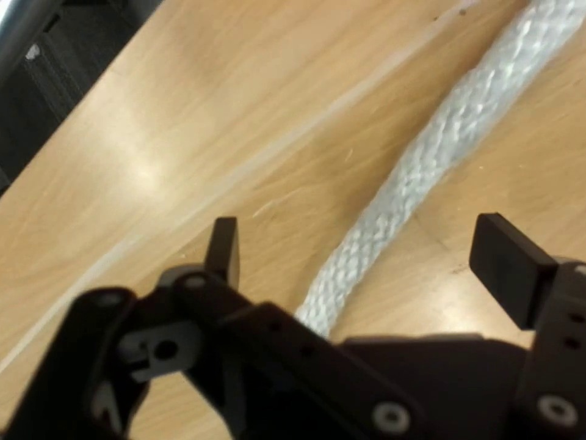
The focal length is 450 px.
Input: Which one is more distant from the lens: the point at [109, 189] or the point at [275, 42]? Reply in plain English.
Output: I'd go with the point at [109, 189].
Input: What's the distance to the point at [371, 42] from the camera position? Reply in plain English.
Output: Roughly 161 mm.
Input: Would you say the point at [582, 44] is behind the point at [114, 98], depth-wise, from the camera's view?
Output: No
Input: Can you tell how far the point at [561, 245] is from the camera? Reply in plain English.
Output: It's roughly 182 mm from the lens.
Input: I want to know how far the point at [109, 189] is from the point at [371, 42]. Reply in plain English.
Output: About 131 mm.
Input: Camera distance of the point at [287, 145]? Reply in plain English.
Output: Roughly 183 mm.
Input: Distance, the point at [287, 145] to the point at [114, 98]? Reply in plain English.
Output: The distance is about 75 mm.
